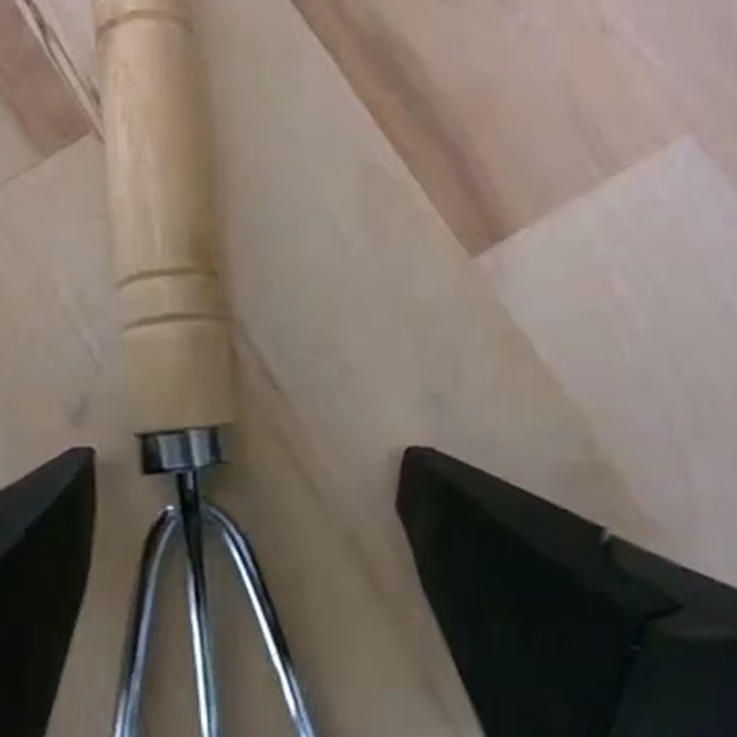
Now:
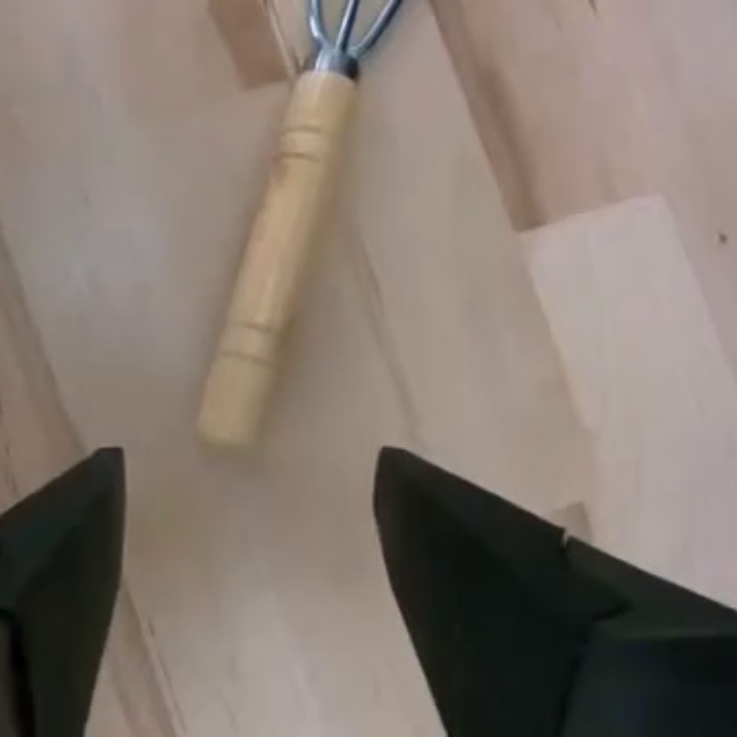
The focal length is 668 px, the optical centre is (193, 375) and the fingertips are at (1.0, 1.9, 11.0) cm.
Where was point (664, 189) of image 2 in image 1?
[694, 130]
